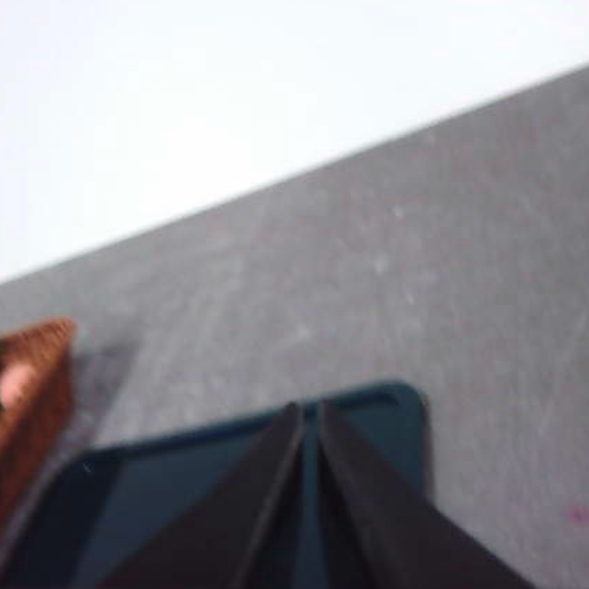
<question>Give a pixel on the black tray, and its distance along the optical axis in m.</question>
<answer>column 171, row 496, 0.374 m</answer>
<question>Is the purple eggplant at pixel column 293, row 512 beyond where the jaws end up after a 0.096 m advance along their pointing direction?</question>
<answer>I can't tell, because I don't see any purple eggplant.</answer>
